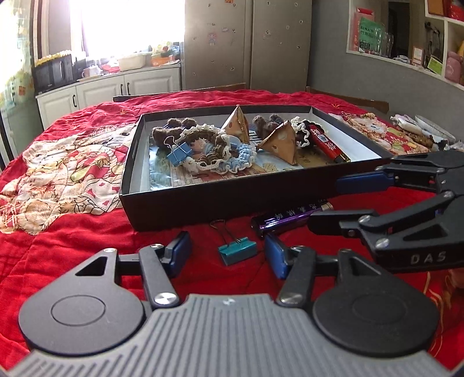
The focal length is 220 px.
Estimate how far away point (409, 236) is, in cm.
8.1
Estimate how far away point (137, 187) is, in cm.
19.9
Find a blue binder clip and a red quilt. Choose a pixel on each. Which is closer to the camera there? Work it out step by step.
Blue binder clip: pixel (177, 155), depth ≈ 22.6 cm
Red quilt: pixel (61, 212), depth ≈ 18.2 cm
Compare the depths: 18.2 < 22.6
Closer to the camera: red quilt
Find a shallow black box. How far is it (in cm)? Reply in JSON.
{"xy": [179, 206], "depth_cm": 16.6}
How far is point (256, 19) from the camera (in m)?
1.115
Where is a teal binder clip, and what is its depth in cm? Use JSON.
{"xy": [240, 249], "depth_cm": 15.4}
